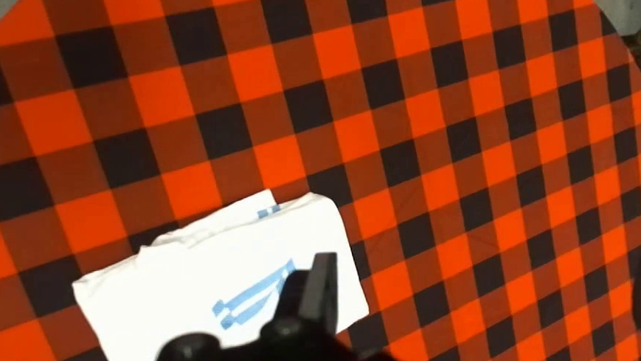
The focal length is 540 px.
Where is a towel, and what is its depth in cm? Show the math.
Pixel: (168, 308)
Opposite edges: (97, 338), (348, 244)
Size in pixels = sqrt((348 - 97)^2 + (338 - 244)^2) = 268 px
True size: about 22.7 cm
Distance from the camera = focal length * true size / size in pixels = 540 * 22.7 / 268 = 45.7 cm
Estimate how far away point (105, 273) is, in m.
0.434
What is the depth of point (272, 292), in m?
0.495
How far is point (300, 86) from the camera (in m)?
0.486
